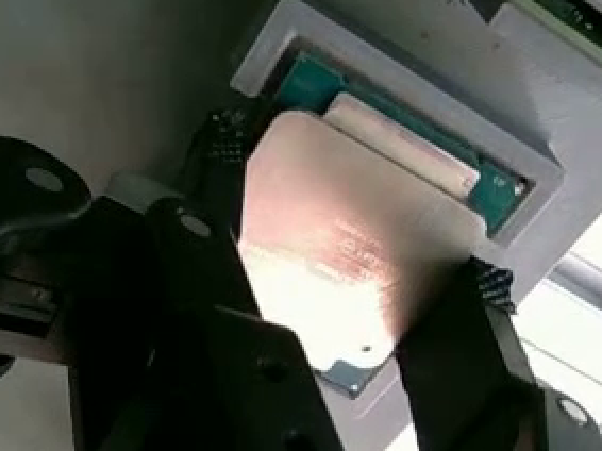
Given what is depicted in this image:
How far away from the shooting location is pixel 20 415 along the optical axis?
18.7cm

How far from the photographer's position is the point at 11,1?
5.70 inches

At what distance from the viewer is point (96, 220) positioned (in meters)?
0.110

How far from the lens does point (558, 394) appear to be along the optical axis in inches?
4.79

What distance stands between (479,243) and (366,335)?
2.6 centimetres

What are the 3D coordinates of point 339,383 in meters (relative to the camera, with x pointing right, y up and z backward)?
(0.007, -0.031, -0.162)

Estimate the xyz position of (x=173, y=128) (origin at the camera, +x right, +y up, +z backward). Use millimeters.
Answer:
(-23, 17, -156)

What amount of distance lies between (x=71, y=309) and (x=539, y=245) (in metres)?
0.098

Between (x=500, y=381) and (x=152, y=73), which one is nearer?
(x=500, y=381)

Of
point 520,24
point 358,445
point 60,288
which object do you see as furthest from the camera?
point 358,445

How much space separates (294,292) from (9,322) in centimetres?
5.9

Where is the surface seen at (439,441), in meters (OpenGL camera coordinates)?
(0.022, -0.034, -0.133)

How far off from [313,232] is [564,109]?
51 millimetres

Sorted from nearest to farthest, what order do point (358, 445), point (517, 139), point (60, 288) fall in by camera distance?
point (60, 288) → point (517, 139) → point (358, 445)

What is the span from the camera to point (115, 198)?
0.117 m

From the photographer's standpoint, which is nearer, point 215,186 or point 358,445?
point 215,186

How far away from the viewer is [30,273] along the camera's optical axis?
10.1 centimetres

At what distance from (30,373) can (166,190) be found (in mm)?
80

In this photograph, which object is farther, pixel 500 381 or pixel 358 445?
pixel 358 445

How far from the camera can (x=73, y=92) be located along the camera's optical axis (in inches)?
6.00

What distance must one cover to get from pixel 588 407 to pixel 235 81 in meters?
0.116

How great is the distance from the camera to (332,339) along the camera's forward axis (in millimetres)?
155

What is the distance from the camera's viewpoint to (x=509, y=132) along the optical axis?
0.509ft
